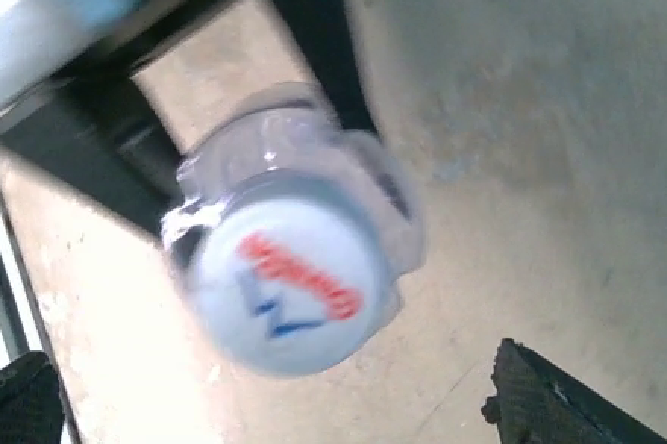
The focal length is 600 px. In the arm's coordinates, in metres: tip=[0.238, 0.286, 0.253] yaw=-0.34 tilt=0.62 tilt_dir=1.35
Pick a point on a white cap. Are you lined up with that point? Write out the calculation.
White cap: pixel (288, 279)
Spot straight below the gripper: (277, 376)
Gap right in the picture ~ 0.003 m
Gap up in the picture ~ 0.016 m
Picture right, in the arm's axes = (cos(yaw), sin(yaw)) = (cos(-0.34), sin(-0.34)) = (0.943, -0.333)
Picture up, in the arm's axes = (-sin(yaw), cos(yaw)) = (0.333, 0.943)
Move = gap right * picture right + gap up * picture up = 0.003 * (0.943, -0.333) + 0.016 * (0.333, 0.943) = (0.008, 0.014) m
Goal = tip + move = (0.238, 0.286) + (0.008, 0.014) = (0.246, 0.300) m
Distance to move = sqrt(0.008**2 + 0.014**2) = 0.016 m
Lined up (within 0.02 m)? 0.016 < 0.02, so yes
